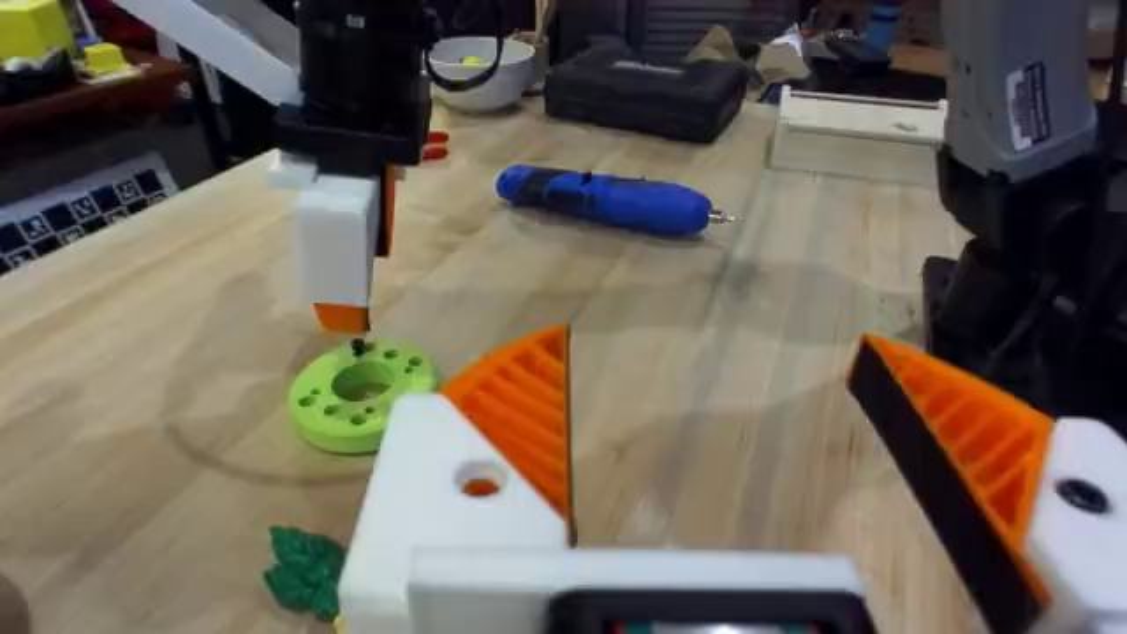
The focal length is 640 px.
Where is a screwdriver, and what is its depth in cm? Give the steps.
Pixel: (608, 198)
Edge pixels: (494, 183), (731, 219)
Apparent size = sqrt((731 - 494)^2 + (219 - 183)^2) = 240 px
Physical size ≈ 22.9 cm
Depth = focal length * physical size / apparent size = 640 * 22.9 / 240 = 61.1 cm
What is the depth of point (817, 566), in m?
0.104
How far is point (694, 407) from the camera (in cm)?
41.3
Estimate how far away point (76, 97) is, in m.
1.248
